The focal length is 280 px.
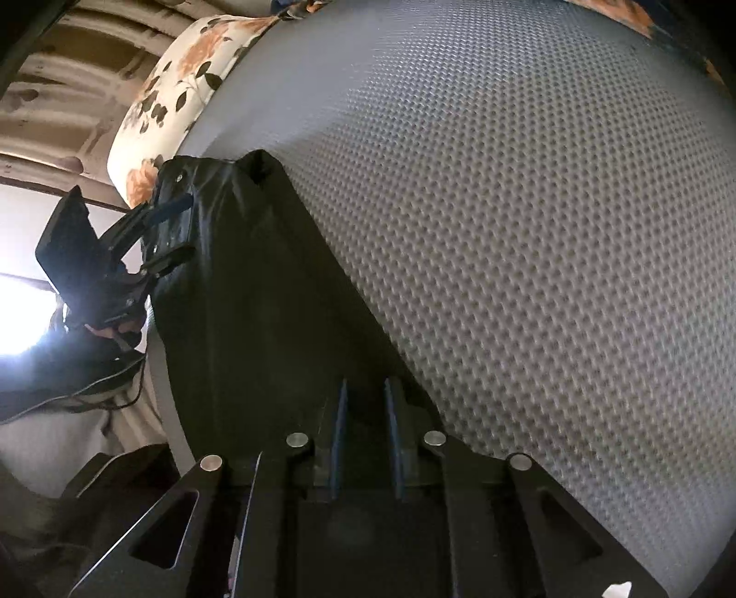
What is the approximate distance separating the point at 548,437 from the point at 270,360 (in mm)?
147

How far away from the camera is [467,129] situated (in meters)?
0.115

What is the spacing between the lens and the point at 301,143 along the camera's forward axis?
0.617 ft

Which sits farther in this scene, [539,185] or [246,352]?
[246,352]

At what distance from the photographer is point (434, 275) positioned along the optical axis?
120 mm

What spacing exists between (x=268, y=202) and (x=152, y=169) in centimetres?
62.8

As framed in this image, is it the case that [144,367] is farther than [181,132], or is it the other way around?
[181,132]

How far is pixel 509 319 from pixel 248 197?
196 mm

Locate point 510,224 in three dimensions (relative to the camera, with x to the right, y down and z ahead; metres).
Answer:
(0.059, -0.036, 0.102)

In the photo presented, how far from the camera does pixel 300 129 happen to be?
0.194m

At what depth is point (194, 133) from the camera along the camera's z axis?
43.7 cm

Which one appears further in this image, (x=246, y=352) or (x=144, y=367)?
(x=144, y=367)

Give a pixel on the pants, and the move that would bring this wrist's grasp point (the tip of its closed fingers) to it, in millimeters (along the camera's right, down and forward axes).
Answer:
(257, 299), offset (-70, -45, 43)

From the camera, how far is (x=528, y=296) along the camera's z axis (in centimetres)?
9.6

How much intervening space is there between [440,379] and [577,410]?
59 millimetres

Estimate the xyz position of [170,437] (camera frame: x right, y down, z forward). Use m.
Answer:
(-0.223, 0.141, 0.245)

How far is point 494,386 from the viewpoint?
10.0 cm

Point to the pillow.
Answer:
[170,92]

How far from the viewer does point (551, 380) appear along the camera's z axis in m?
0.087
